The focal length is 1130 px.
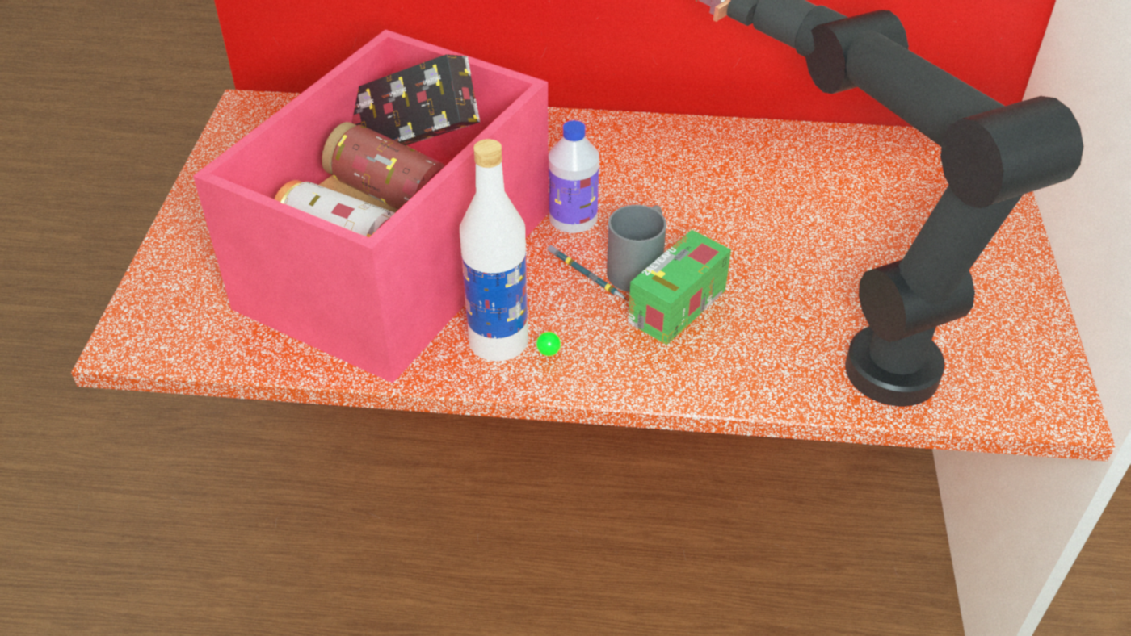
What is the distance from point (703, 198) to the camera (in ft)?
5.414

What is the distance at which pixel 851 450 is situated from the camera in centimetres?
211.7

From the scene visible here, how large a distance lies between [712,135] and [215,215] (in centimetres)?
78.3

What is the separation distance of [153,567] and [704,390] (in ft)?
3.566

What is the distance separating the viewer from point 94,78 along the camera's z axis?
9.853ft

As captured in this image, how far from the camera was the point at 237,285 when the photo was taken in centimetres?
143.5

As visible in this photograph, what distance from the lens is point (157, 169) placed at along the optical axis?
272.5 cm

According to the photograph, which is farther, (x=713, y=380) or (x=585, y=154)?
(x=585, y=154)

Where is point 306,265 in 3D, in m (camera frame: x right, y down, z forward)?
(-0.303, -0.061, 1.324)

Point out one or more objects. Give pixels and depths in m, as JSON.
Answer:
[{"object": "ball", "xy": [548, 344], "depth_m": 1.403}, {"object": "box", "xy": [419, 101], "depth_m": 1.474}]

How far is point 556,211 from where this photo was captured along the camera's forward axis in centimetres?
158.0

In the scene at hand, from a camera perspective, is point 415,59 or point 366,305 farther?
point 415,59

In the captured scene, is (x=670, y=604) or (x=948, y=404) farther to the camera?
(x=670, y=604)

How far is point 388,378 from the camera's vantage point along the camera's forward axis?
1.389 meters

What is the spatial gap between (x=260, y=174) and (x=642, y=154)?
0.593m

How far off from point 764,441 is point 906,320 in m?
0.903

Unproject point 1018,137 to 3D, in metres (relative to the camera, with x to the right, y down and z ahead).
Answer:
(0.421, -0.168, 1.049)

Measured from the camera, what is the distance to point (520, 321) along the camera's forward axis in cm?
139.0
